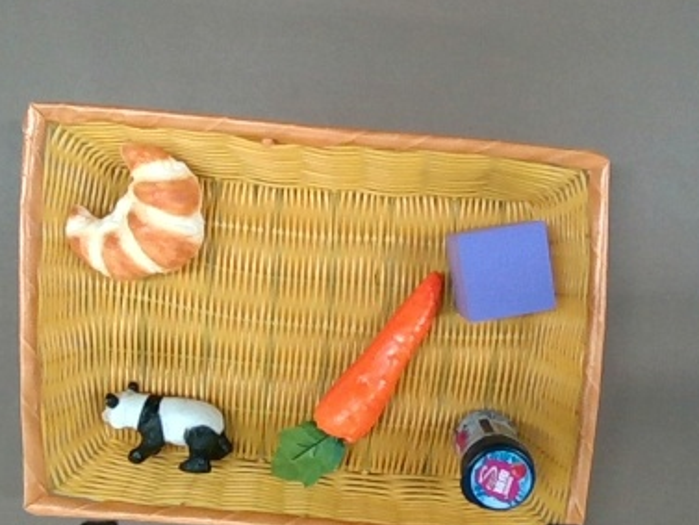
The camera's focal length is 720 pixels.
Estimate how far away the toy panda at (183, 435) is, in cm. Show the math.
Actual size ≈ 9.6 cm
Opposite edges: (103, 414), (230, 448)
Size in pixels = √((230 - 103)² + (448 - 414)²) = 131 px
Distance = focal length × actual size / size in pixels = 720 × 9.6 / 131 = 52.8 cm
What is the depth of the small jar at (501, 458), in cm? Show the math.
Actual size ≈ 4.5 cm
Opposite edges: (462, 464), (530, 454)
Size in pixels = √((530 - 462)² + (464 - 454)²) = 69 px
Distance = focal length × actual size / size in pixels = 720 × 4.5 / 69 = 47.0 cm
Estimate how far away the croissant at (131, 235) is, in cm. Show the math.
Actual size ≈ 9.6 cm
Opposite edges: (101, 272), (187, 167)
Size in pixels = √((187 - 101)² + (272 - 167)²) = 136 px
Distance = focal length × actual size / size in pixels = 720 × 9.6 / 136 = 50.8 cm
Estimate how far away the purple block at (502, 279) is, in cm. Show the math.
Actual size ≈ 6.1 cm
Opposite edges: (495, 227), (508, 316)
Size in pixels = √((508 - 495)² + (316 - 227)²) = 90 px
Distance = focal length × actual size / size in pixels = 720 × 6.1 / 90 = 48.8 cm
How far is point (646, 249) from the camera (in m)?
0.55
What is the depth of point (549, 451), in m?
0.53
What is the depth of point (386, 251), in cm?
54.6
